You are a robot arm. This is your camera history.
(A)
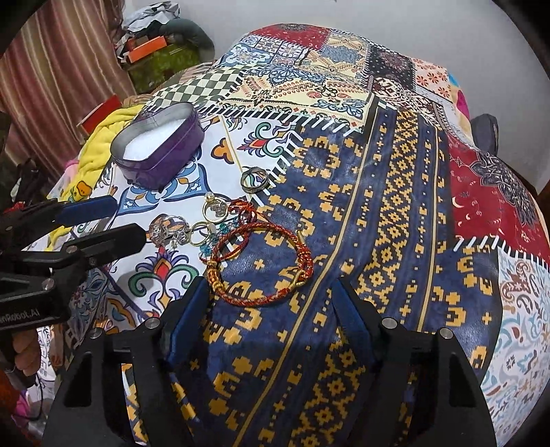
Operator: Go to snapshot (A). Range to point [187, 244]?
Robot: 13.8 centimetres.
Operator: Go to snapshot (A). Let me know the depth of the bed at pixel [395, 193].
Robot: 14.6 centimetres.
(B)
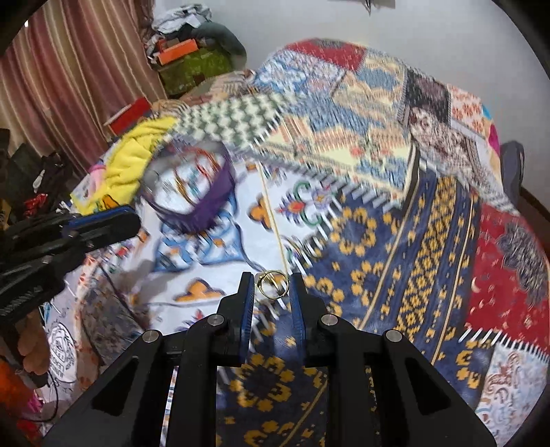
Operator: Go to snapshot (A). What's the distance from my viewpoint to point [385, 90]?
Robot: 36.9 centimetres.
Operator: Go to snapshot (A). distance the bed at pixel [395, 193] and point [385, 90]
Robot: 41.1 centimetres.
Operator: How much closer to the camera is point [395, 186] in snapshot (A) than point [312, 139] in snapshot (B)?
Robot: 5.9 centimetres.
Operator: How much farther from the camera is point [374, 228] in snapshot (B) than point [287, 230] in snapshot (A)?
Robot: 2.8 centimetres.
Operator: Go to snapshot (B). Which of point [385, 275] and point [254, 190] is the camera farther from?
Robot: Point [254, 190].
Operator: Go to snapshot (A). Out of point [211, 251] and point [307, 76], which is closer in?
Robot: Point [211, 251].
